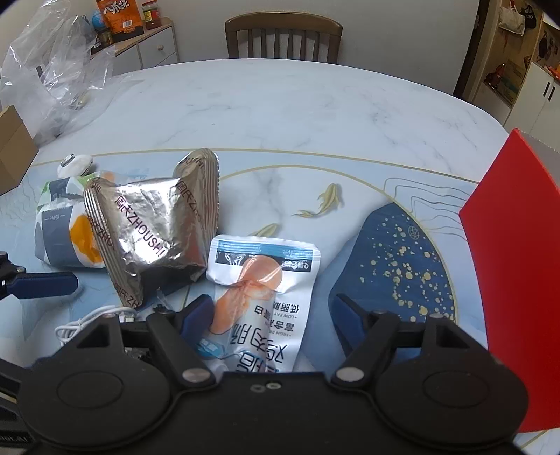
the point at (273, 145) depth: 10.0 inches
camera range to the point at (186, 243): 5.8 inches
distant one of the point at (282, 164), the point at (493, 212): The point at (282, 164)
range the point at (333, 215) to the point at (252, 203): 2.6 inches
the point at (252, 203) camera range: 8.3 inches
